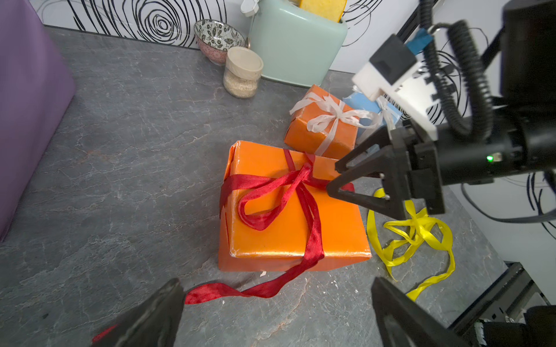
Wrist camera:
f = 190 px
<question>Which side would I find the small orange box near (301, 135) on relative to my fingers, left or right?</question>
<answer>Right</answer>
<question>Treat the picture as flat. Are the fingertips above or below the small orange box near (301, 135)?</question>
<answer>Below</answer>
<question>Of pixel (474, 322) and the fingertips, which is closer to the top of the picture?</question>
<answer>The fingertips</answer>
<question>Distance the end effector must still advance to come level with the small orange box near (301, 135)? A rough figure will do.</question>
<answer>About 13 inches</answer>
